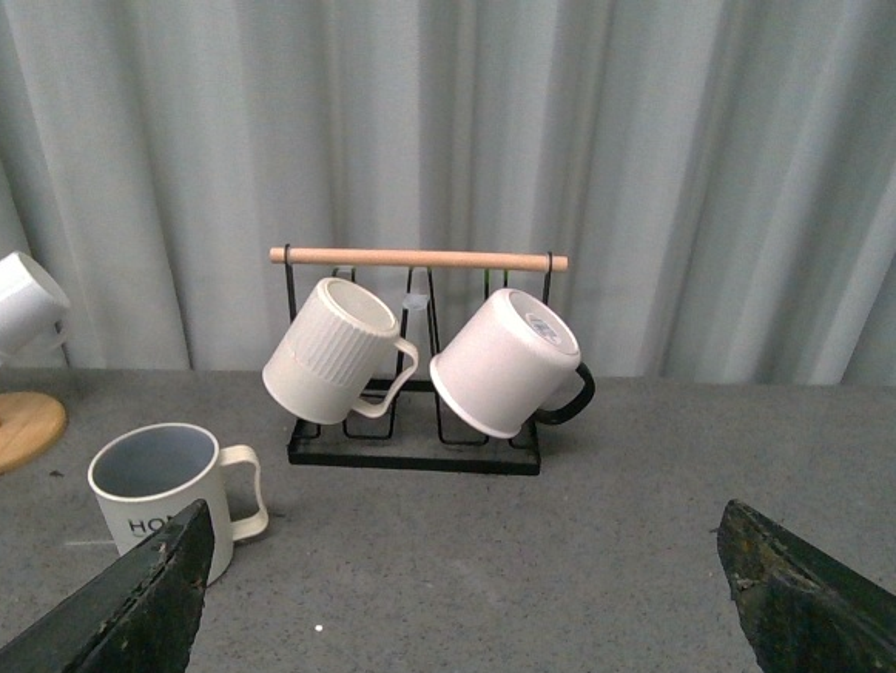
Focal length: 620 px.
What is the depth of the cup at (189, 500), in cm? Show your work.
True size ≈ 13.3 cm
Endpoints: (89, 467), (266, 526)
Apparent size = √((266 − 89)² + (526 − 467)²) = 187 px
Depth = focal length × true size / apparent size = 620 × 13.3 / 187 = 44.1 cm
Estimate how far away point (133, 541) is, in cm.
39.2
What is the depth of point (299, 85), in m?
0.55
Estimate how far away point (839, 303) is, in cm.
63.9
